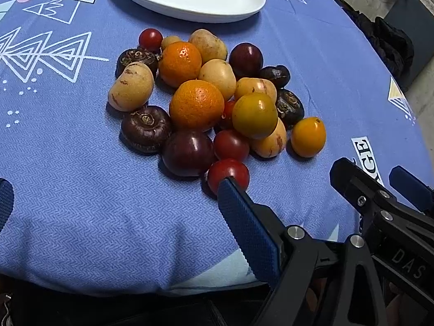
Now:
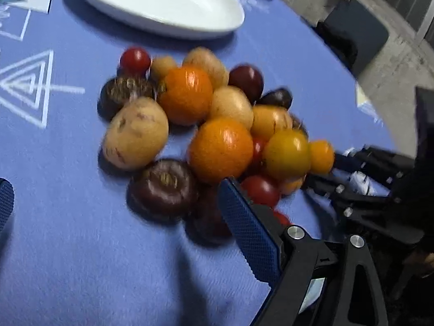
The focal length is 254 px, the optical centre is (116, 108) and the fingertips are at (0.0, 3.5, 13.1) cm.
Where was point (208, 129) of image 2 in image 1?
[181, 86]
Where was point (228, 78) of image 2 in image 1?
[227, 55]
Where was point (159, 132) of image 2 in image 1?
[142, 84]
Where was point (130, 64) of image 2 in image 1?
[145, 41]
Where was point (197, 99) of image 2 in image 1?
[182, 65]
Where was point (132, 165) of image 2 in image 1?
[123, 107]
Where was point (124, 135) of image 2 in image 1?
[116, 85]
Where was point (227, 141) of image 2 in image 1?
[196, 96]
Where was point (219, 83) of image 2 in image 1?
[212, 57]
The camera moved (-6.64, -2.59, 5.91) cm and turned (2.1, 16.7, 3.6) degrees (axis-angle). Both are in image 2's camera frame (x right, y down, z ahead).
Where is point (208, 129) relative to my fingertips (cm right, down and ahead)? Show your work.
In image 1: (181, 86)
Lens distortion: small
With the camera's turn undone = (181, 86) rotated by (-2.1, -16.7, -3.6) degrees = (104, 94)
Parallax in x = 104 - 208 = -104 px
Pixels from centre = 104 - 116 = -12 px
Depth = (focal length * move right - pixels from centre * move ahead) / parallax = (254 * (-6.64) - (-12) * 5.91) / (-104) = (-1686.56 - (-70.92)) / (-104) = -1615.64 / (-104) = 15.5 cm
Right of the camera: about 5.9 cm
Down from the camera: about 1.4 cm
From the fingertips = (right, down, depth) - fingertips = (5.9, 1.4, 15.5) - (0.0, 3.5, 13.1) = (5.9, -2.1, 2.4) cm
Is that point where the fingertips would close? no
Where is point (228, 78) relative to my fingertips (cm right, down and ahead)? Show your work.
In image 1: (227, 55)
Lens distortion: noticeable, but triangulation still works here
With the camera's turn undone = (227, 55) rotated by (-2.1, -16.7, -3.6) degrees = (143, 64)
Parallax in x = 143 - 228 = -85 px
Pixels from centre = 143 - 116 = 27 px
Depth = (focal length * move right - pixels from centre * move ahead) / parallax = (254 * (-6.64) - 27 * 5.91) / (-85) = (-1686.56 - 159.57) / (-85) = -1846.13 / (-85) = 21.7 cm
Right of the camera: about 10.3 cm
Down from the camera: about -2.7 cm
From the fingertips = (right, down, depth) - fingertips = (10.3, -2.7, 21.7) - (0.0, 3.5, 13.1) = (10.3, -6.2, 8.6) cm
Is that point where the fingertips would close? no
